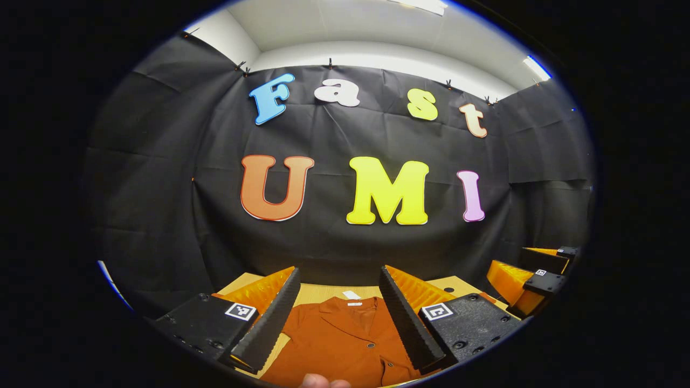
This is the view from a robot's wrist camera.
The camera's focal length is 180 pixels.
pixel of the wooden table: (x=315, y=293)
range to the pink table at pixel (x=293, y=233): Pink table not visible
